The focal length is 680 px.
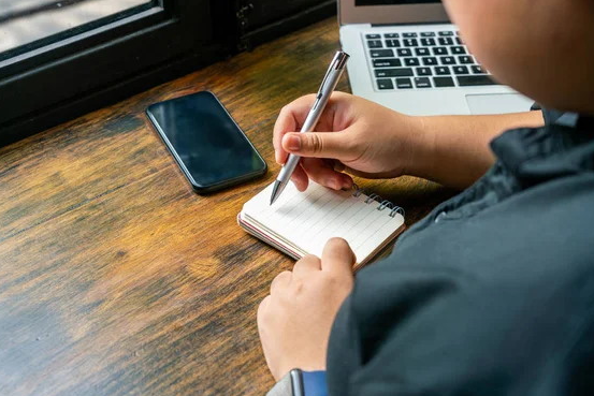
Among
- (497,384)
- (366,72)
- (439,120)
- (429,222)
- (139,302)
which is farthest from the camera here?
(366,72)

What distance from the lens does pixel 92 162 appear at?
931 mm

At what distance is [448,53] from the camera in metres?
1.12

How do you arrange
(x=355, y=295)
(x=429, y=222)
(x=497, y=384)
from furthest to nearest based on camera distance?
(x=429, y=222), (x=355, y=295), (x=497, y=384)

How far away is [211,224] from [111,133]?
0.25 m

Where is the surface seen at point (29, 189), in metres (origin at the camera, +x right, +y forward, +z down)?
(-0.35, 0.88, -0.01)

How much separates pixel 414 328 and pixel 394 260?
0.23 ft

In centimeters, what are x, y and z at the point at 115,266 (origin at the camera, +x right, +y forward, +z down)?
(-21, 79, 8)

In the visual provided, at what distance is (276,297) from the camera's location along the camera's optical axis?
728mm

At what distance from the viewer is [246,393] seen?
2.19 ft

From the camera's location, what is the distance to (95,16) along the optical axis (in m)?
1.01

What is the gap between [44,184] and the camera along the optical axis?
2.93 feet

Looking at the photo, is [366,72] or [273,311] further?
[366,72]

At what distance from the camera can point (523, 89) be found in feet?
1.65

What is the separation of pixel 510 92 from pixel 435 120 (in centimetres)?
22

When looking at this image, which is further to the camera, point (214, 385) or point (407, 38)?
point (407, 38)

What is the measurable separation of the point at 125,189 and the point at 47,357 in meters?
0.27

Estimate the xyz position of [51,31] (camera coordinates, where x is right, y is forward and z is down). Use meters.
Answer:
(-0.35, 0.97, -0.24)

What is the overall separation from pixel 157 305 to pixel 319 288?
18cm

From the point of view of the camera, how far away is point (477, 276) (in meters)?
0.45

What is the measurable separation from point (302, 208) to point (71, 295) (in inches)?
11.5

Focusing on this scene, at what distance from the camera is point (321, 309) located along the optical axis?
2.31 feet

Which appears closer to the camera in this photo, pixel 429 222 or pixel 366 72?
pixel 429 222
